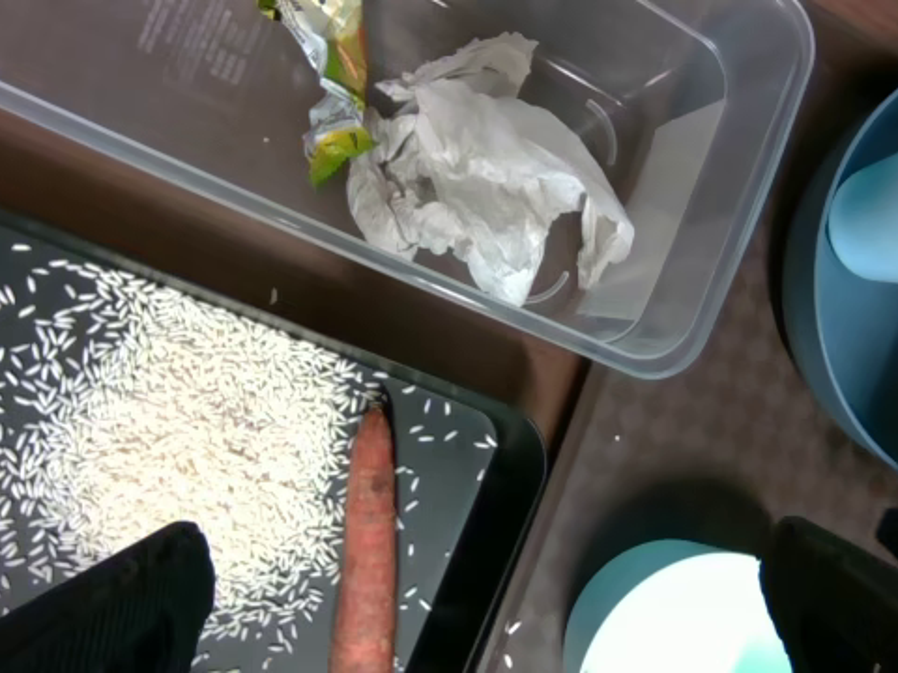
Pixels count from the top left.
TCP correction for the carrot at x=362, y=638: Left: 48 millimetres, then down: 144 millimetres.
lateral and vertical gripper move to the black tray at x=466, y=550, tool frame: Left: 6 millimetres, then down: 136 millimetres.
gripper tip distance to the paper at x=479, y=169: 151 millimetres.
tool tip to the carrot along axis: 95 millimetres.
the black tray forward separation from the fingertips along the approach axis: 134 millimetres.
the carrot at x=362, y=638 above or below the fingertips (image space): Below.
